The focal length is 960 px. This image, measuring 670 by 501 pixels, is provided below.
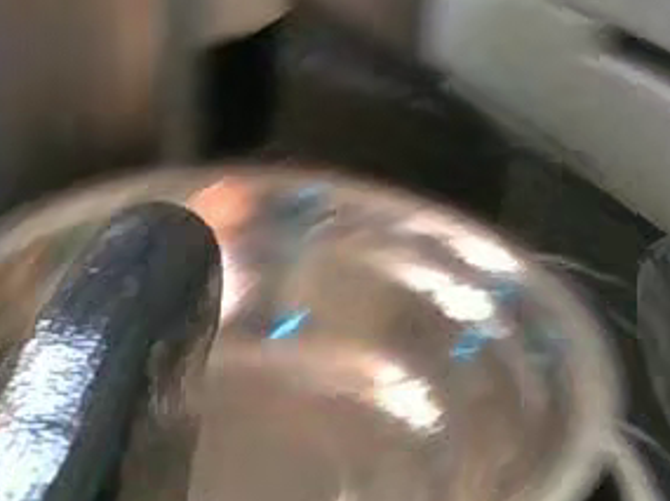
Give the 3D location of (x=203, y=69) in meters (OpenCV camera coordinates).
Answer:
(-0.047, -0.065, 0.334)

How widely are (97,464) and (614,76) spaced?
0.415m

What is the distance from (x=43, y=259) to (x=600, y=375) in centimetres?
13.0

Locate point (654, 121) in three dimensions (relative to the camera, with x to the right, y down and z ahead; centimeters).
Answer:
(14.1, -5.7, 41.5)

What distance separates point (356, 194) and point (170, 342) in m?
0.172

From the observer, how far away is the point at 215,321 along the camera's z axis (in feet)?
0.300

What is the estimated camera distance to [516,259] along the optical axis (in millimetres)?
225

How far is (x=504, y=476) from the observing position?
193mm

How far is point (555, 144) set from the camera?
1.541ft

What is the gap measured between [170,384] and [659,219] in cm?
37.8

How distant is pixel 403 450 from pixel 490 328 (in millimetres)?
35

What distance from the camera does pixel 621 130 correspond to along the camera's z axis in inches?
17.14

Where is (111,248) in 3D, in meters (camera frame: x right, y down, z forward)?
(-0.020, 0.000, 0.083)

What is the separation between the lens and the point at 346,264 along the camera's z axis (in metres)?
0.241

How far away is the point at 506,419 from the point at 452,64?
393mm

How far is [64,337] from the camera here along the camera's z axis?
2.65 inches

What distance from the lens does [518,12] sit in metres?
0.502

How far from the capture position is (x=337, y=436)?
0.217 metres
